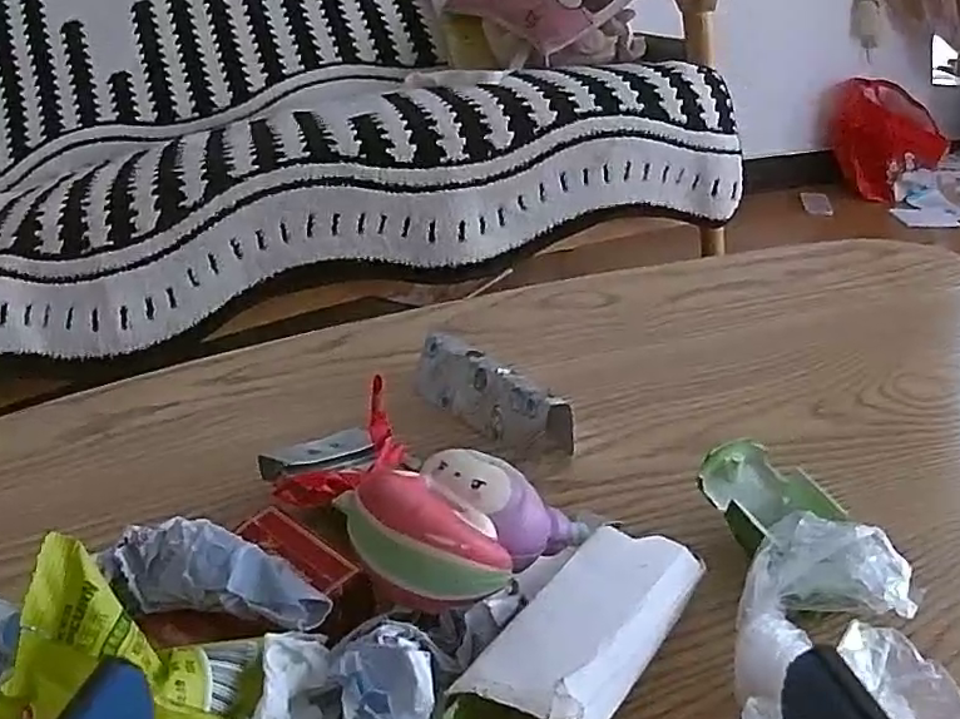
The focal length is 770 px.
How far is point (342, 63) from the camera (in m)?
1.260
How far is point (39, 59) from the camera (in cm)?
111.2
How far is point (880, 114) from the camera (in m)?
1.805
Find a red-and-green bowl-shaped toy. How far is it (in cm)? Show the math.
Position in the image: (426, 559)
Opposite edges: (347, 492), (477, 599)
Apparent size = √((477 − 347)² + (599 − 492)²) = 168 px
Real size ≈ 5.3 cm
Distance = focal length × real size ÷ apparent size = 770 × 5.3 ÷ 168 = 24.3 cm
